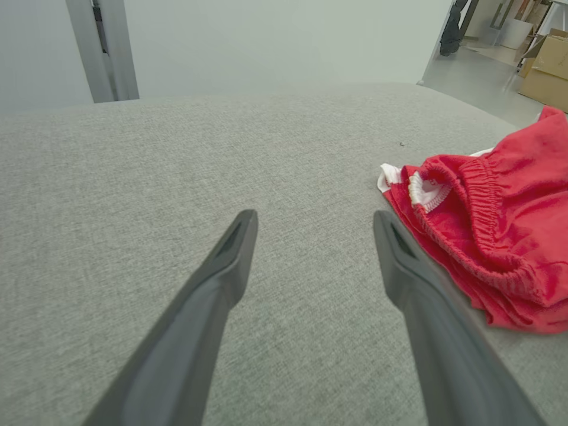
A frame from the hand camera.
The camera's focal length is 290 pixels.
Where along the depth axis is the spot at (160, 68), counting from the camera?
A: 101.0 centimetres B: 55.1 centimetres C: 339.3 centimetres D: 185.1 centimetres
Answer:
B
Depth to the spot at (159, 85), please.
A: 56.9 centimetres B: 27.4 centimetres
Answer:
A
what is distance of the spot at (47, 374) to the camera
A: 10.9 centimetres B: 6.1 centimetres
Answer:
A
